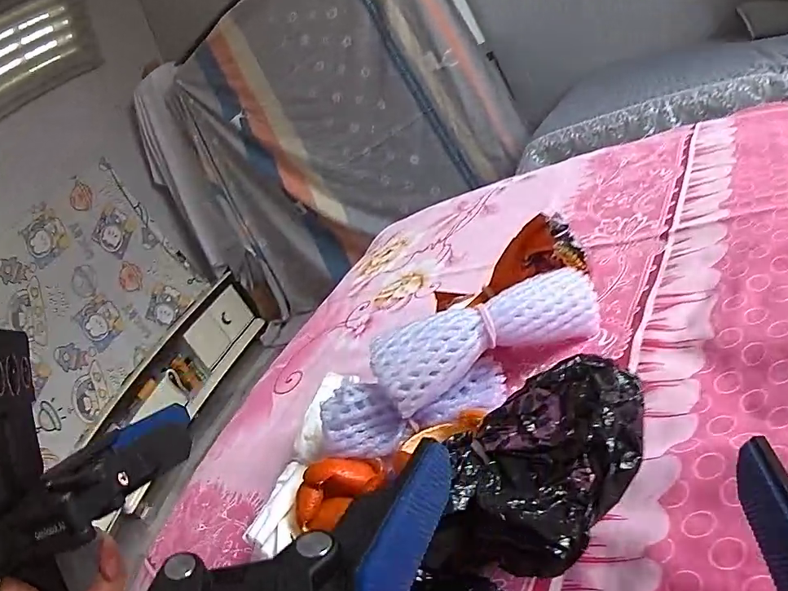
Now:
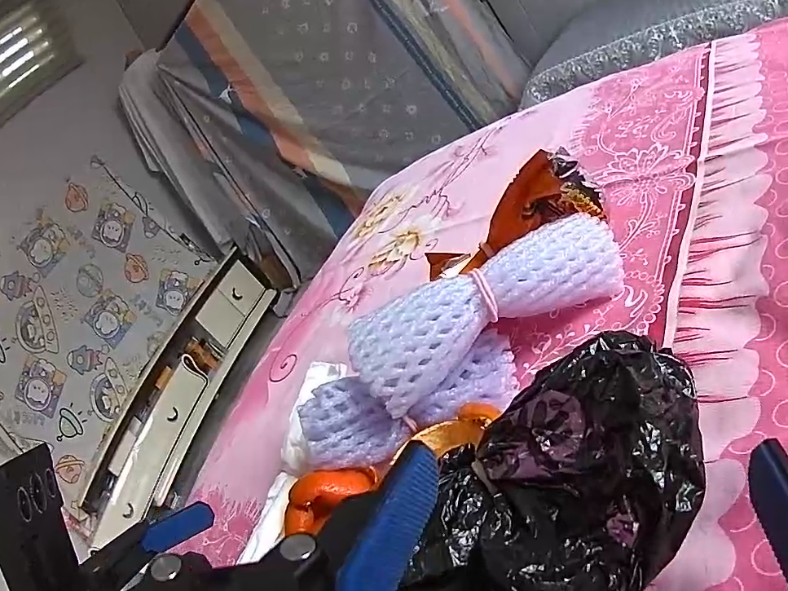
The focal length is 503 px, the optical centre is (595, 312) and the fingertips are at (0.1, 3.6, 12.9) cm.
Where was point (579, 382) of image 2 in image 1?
[558, 383]
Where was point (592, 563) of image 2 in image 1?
[558, 501]
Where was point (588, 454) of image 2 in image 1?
[562, 433]
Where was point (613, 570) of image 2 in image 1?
[573, 506]
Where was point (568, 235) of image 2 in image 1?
[557, 283]
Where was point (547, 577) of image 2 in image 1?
[526, 508]
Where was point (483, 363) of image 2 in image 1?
[479, 382]
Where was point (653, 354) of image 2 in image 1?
[615, 369]
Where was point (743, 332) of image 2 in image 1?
[690, 367]
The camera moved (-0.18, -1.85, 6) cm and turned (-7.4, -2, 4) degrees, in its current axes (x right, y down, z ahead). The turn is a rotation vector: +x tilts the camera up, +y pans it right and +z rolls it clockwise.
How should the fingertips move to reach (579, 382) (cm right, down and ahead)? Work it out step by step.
Match in image 1: (558, 383)
Lens distortion: small
Corrected for the turn = (558, 383) rotated by (7.4, 2, -4) degrees = (579, 319)
Disparity in y = 319 - 382 = -63 px
Pixels from centre = 319 - 312 = 7 px
Depth = (focal length * move down - pixels from centre * move ahead) / disparity = (503 * (-1.85) - 7 * 6) / (-63) = (-930.55 - 42) / (-63) = -972.55 / (-63) = 15.4 cm
Right of the camera = (x - centre x) * depth / focal length = (579 - 595) * 15.4 / 503 = -0.5 cm
Down from the camera = (y - centre y) * depth / focal length = (382 - 312) * 15.4 / 503 = 2.1 cm
From the fingertips = (right, down, depth) - fingertips = (-0.5, 2.1, 15.4) - (0.1, 3.6, 12.9) = (-0.6, -1.5, 2.5) cm
Between the fingers? no
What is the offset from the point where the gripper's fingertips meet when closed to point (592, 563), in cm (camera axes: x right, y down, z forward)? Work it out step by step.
Match in image 1: (558, 501)
Lens distortion: significant, but it mostly cancels in the depth
Corrected for the turn = (558, 501) rotated by (7.4, 2, -4) degrees = (587, 431)
Disparity in y = 431 - 563 = -132 px
Pixels from centre = 431 - 312 = 119 px
Depth = (focal length * move down - pixels from centre * move ahead) / disparity = (503 * (-1.85) - 119 * 6) / (-132) = (-930.55 - 714) / (-132) = -1644.55 / (-132) = 12.5 cm
Right of the camera: about -0.1 cm
Down from the camera: about 6.9 cm
From the fingertips = (right, down, depth) - fingertips = (-0.1, 6.9, 12.5) - (0.1, 3.6, 12.9) = (-0.2, 3.3, -0.4) cm
Between the fingers? no
